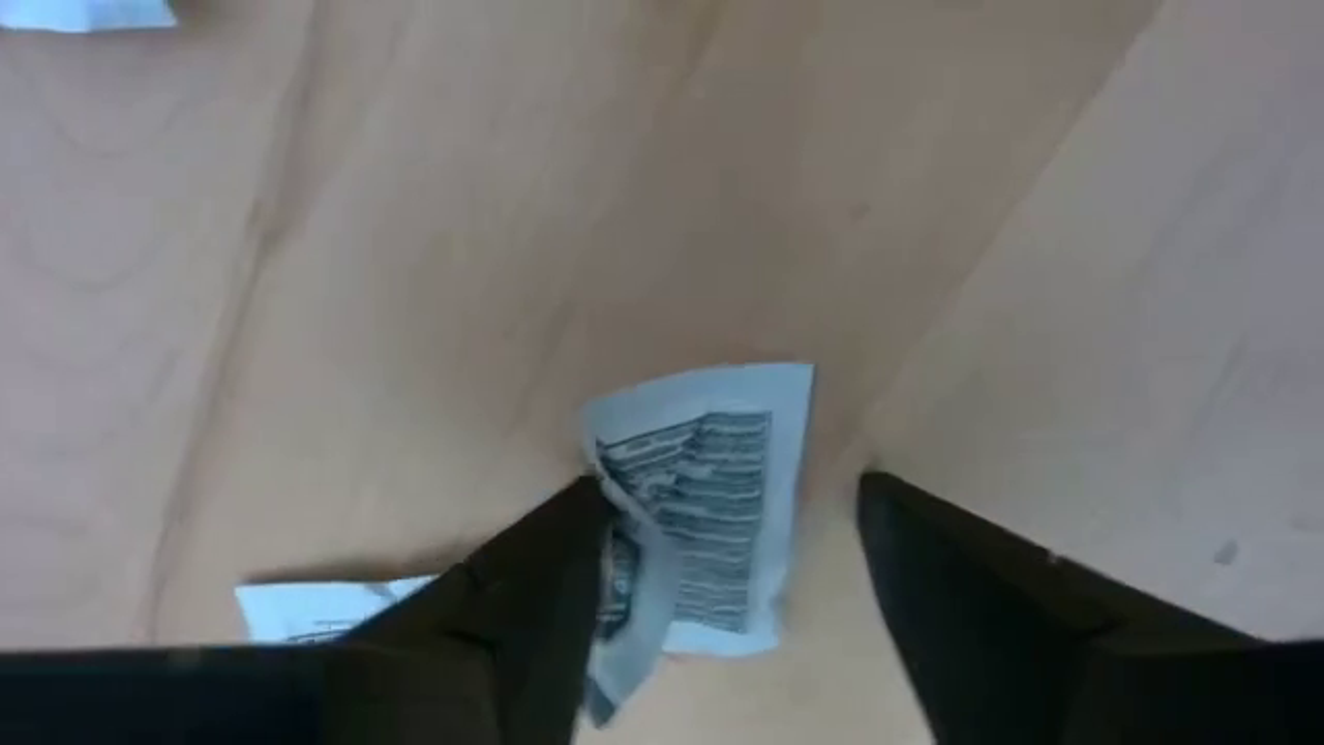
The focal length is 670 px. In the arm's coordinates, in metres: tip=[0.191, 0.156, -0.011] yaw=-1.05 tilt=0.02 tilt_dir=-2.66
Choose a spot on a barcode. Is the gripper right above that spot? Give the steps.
Barcode: at (687, 466)
Where the gripper would land: (729, 496)
Offset right in the picture ~ -0.007 m
Offset up in the picture ~ 0.008 m
Picture right, in the arm's axes = (cos(yaw), sin(yaw)) = (cos(-1.05), sin(-1.05)) = (0.498, -0.867)
Picture up, in the arm's axes = (-sin(yaw), cos(yaw)) = (0.867, 0.498)
Move = offset right * picture right + offset up * picture up = -0.007 * (0.498, -0.867) + 0.008 * (0.867, 0.498) = (0.003, 0.010) m
New position = tip + move = (0.191, 0.156) + (0.003, 0.010) = (0.194, 0.166) m
Distance to move = sqrt(0.003**2 + 0.010**2) = 0.010 m
Lined up (within 0.02 m)? 0.010 < 0.02, so yes
